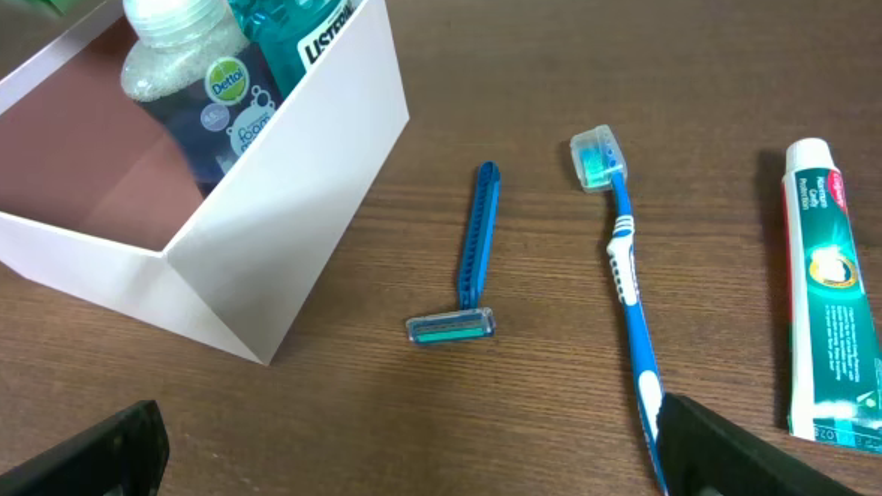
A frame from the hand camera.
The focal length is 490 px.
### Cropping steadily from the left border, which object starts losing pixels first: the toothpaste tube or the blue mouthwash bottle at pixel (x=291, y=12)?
the blue mouthwash bottle

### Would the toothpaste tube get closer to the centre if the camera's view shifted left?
no

